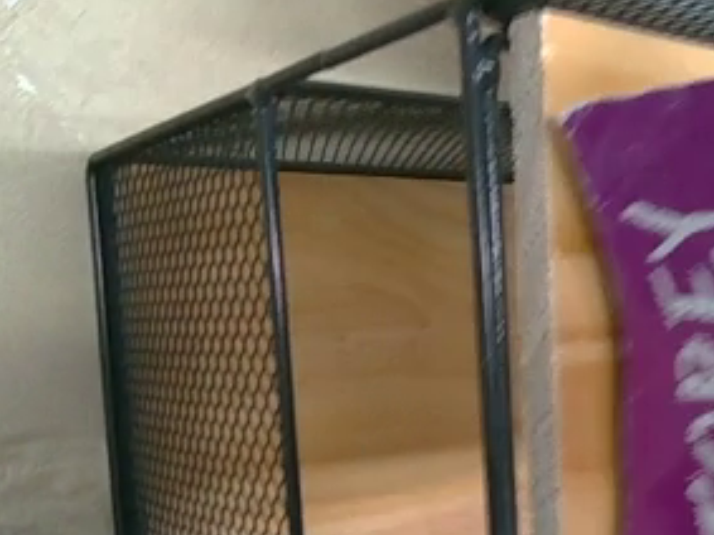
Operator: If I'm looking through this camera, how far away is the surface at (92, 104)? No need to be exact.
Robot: approx. 29 centimetres
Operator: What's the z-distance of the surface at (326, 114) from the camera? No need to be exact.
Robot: approx. 23 centimetres
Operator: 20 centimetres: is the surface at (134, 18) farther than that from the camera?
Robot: yes
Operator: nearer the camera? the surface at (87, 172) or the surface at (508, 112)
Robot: the surface at (508, 112)
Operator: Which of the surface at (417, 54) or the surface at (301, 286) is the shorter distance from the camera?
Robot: the surface at (301, 286)
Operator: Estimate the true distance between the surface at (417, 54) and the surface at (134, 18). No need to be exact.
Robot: approx. 10 centimetres
